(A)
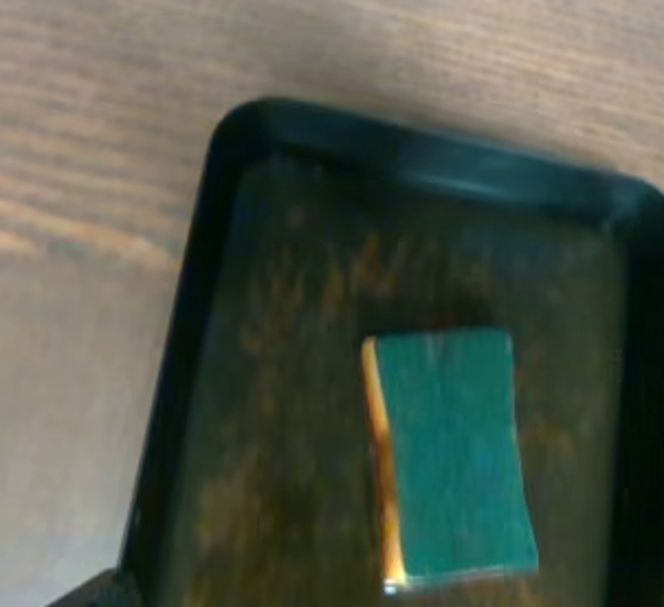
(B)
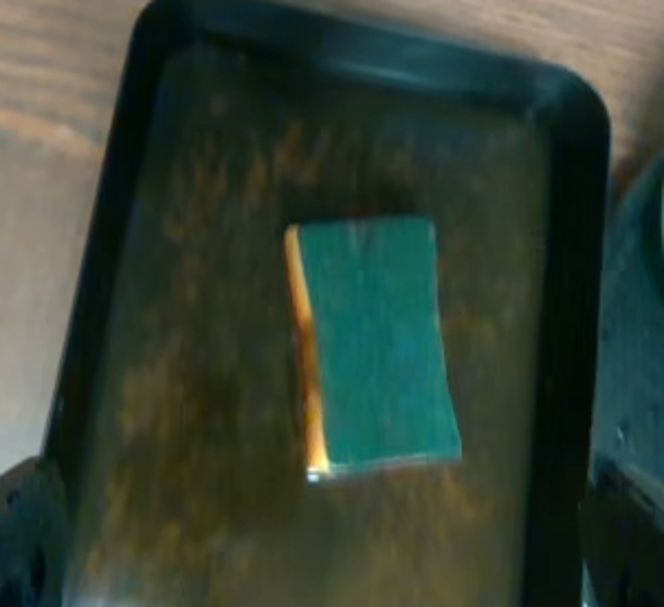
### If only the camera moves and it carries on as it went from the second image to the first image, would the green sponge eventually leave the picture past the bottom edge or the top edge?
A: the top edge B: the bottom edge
B

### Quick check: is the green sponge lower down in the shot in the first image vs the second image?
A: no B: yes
B

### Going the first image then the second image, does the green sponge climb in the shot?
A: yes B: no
A

